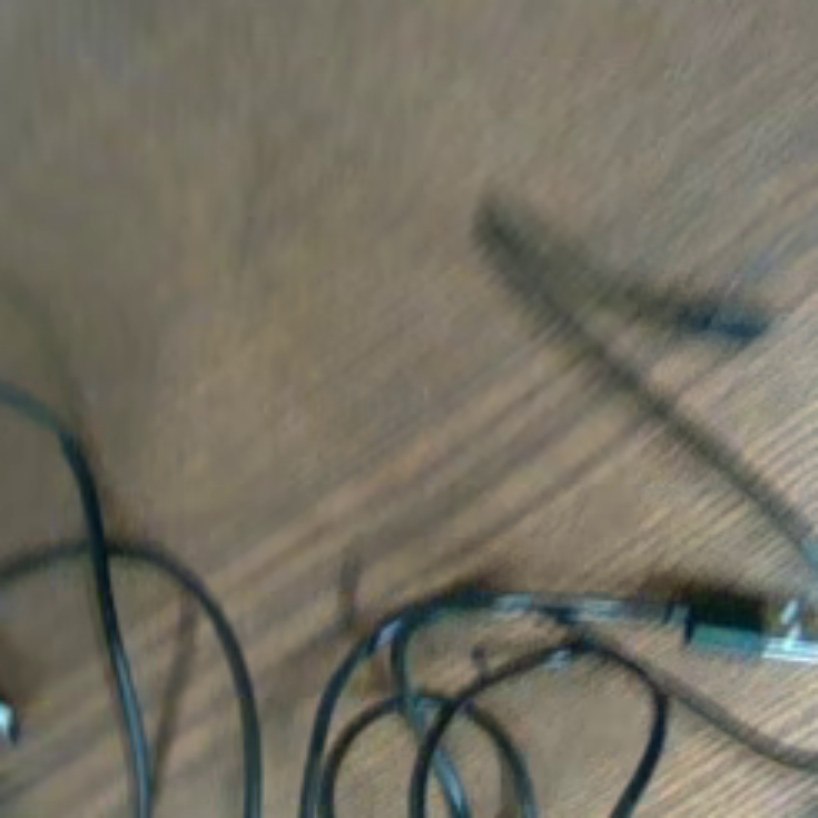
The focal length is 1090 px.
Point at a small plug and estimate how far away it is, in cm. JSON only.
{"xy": [739, 626], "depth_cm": 23.6}
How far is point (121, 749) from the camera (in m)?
0.266
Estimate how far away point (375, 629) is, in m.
0.252
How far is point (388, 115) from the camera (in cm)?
24.7
